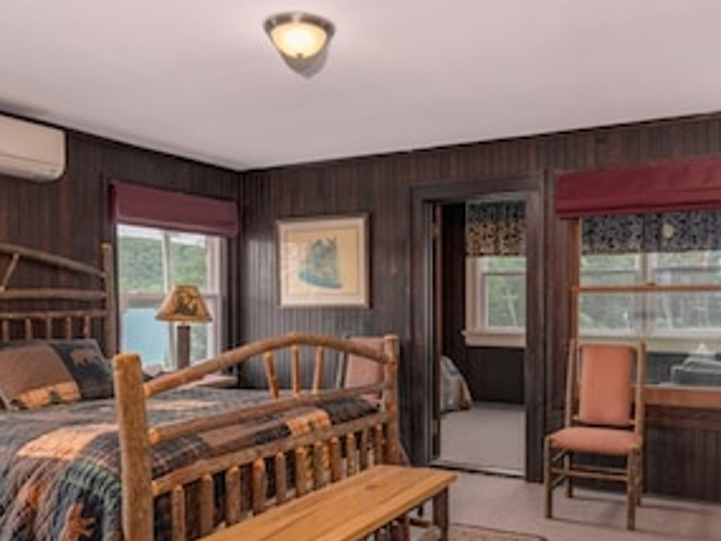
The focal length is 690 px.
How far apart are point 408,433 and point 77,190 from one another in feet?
9.42

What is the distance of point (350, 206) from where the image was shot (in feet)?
18.1

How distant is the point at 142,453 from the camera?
2.09m

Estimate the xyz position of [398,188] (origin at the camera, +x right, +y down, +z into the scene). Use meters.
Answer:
(0.31, -0.61, 5.31)

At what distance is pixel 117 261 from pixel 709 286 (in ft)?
13.0

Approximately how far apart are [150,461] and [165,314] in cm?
218

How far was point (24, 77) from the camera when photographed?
3.64m

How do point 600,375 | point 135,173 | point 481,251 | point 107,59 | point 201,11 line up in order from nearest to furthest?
point 201,11 < point 107,59 < point 600,375 < point 135,173 < point 481,251

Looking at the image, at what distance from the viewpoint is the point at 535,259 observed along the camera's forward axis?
472 cm

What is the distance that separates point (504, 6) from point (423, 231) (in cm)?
257

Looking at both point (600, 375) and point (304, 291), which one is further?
point (304, 291)

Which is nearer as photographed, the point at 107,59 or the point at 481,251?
the point at 107,59

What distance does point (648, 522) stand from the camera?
3.78m

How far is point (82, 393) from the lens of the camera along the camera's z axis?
12.3 ft

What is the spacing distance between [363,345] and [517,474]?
81.2 inches

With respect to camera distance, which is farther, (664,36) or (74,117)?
(74,117)

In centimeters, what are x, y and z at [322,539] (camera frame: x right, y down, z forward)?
(-12, 87, 219)

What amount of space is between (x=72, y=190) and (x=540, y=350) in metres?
3.29

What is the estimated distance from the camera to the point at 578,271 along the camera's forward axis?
4610 millimetres

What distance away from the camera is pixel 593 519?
3.85 metres

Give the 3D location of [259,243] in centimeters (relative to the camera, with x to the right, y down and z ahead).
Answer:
(-84, -21, 594)

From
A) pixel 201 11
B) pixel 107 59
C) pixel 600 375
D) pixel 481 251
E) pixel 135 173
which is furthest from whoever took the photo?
pixel 481 251

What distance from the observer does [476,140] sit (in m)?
4.95
